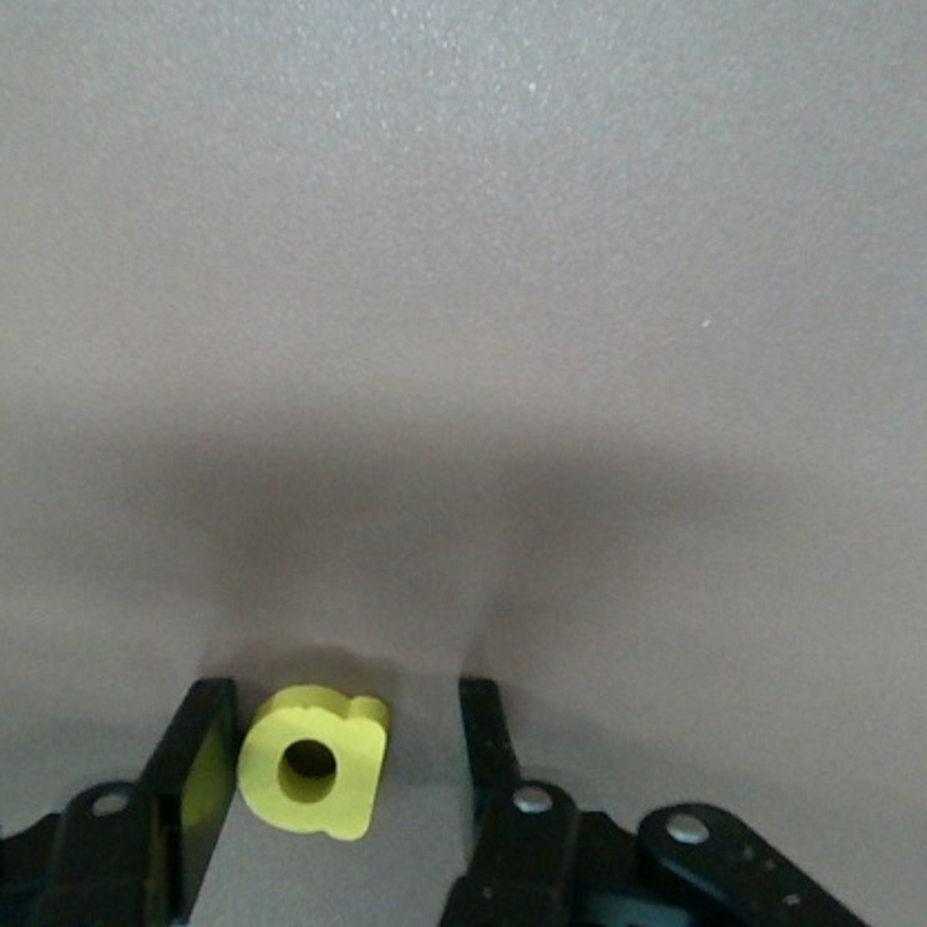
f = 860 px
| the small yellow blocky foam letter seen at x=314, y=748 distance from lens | 6.1 in. |
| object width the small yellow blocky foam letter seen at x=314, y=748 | 0.9 in. |
